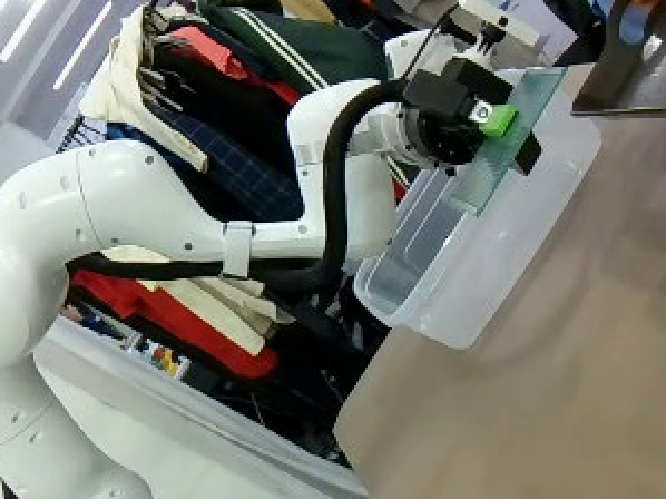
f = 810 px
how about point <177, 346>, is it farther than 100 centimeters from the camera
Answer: Yes.
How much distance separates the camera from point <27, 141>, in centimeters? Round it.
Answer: Point <27, 141> sits 608 centimeters from the camera.
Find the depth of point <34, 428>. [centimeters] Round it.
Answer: The camera sees point <34, 428> at a depth of 79 centimeters.
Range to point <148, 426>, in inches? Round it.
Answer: The distance between the lens and point <148, 426> is 76 inches.
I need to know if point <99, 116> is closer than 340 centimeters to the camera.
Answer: Yes.
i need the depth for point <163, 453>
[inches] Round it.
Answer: Measured from the camera, point <163, 453> is 76 inches away.
